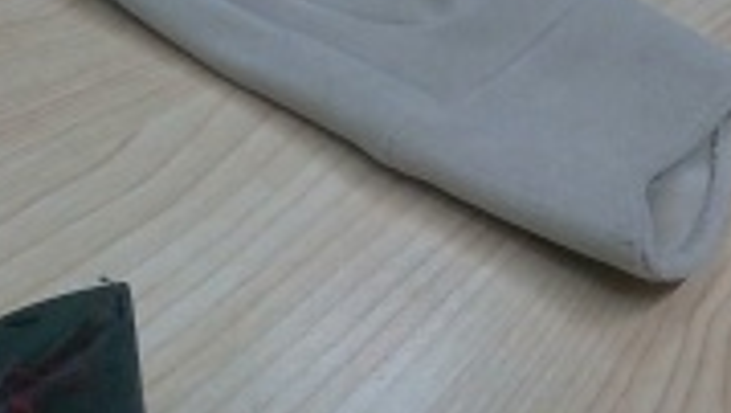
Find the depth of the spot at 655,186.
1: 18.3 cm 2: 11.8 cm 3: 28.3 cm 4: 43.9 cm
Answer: 1
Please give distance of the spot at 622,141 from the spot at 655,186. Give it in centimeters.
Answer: 1.5 cm
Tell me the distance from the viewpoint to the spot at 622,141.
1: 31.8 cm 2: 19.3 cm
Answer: 2
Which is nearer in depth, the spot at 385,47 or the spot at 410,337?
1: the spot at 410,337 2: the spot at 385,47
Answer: 1
